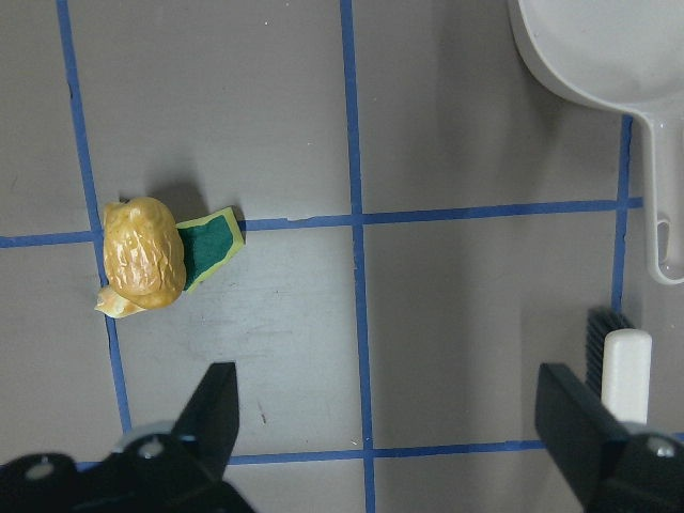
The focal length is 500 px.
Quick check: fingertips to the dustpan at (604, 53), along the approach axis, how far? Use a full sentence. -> Along the tool axis, the dustpan at (604, 53) sits beyond the tool tip by 0.306 metres.
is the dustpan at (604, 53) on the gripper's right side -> yep
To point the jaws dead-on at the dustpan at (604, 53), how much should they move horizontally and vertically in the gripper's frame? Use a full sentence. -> The sideways and vertical offset from the gripper's axis to the dustpan at (604, 53) is 0.197 metres to the right and 0.151 metres up.
